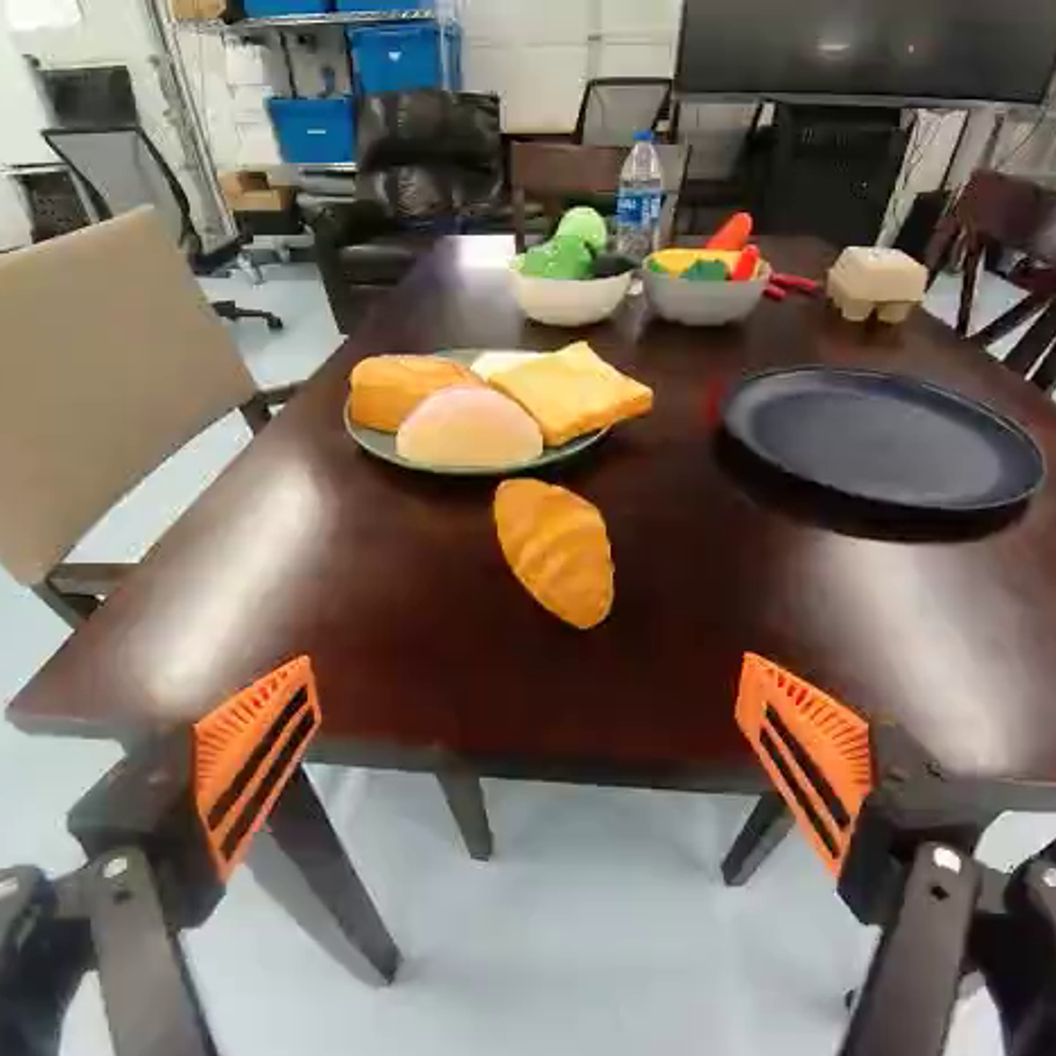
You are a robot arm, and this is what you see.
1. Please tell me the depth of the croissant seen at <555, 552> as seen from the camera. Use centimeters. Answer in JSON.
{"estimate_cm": 31.8}
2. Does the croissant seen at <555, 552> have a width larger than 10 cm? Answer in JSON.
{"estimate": false}
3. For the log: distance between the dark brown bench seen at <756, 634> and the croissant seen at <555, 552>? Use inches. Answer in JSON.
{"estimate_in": 5.0}
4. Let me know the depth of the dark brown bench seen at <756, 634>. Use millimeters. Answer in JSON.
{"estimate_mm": 315}
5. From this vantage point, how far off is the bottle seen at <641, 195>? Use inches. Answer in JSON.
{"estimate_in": 29.2}
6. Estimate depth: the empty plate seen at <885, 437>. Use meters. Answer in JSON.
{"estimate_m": 0.488}
